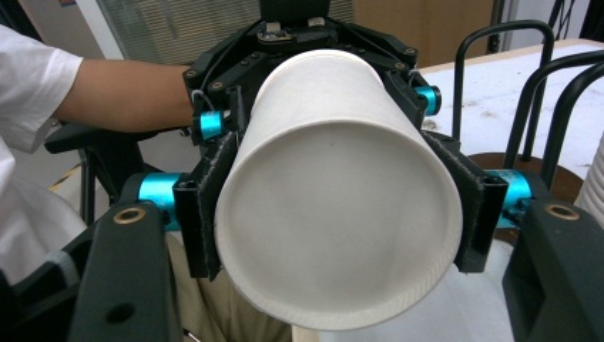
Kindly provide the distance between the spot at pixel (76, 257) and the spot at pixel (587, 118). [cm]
Just about 45.2 centimetres.
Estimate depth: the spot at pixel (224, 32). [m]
Looks like 2.103 metres.
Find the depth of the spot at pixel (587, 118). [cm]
It's roughly 33.2 centimetres from the lens.
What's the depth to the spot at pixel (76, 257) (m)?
0.071 metres from the camera.
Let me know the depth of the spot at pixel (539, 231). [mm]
About 62 millimetres from the camera.
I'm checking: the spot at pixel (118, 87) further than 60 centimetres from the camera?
no
